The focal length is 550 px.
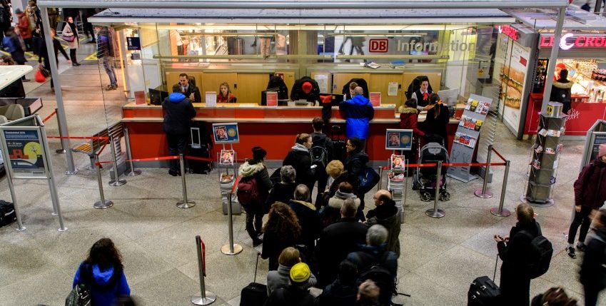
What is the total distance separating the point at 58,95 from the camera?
8.96 m

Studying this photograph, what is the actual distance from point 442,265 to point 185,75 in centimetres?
569

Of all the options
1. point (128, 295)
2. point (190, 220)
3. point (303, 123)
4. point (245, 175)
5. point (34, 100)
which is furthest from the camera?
point (34, 100)

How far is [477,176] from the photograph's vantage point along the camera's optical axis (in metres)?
9.48

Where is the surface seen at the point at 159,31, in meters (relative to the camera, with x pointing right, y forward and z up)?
(-2.74, 10.47, 2.32)

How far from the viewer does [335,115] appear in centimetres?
945

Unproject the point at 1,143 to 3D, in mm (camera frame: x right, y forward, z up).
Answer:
(-3910, 7113, 120)

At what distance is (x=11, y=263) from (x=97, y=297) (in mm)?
2830

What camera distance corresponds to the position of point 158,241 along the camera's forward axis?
7234 mm

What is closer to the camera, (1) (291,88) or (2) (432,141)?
(2) (432,141)

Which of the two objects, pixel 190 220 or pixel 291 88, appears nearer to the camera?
pixel 190 220

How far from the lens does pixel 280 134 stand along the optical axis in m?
9.62

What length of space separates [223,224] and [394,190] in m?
2.42

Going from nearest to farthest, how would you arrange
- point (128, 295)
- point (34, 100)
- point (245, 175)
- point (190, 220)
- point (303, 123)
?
1. point (128, 295)
2. point (245, 175)
3. point (190, 220)
4. point (303, 123)
5. point (34, 100)

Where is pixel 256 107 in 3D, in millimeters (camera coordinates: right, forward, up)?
(-802, 9469, 789)

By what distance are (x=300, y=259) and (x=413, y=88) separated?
656 centimetres

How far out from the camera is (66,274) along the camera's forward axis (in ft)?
21.3

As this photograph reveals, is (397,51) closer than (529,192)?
No

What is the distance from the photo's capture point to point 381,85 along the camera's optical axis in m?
11.0

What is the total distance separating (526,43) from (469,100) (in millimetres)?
2620

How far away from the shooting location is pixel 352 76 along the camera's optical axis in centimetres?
1084

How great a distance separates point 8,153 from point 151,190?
7.45ft

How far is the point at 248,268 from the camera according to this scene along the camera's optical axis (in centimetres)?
659
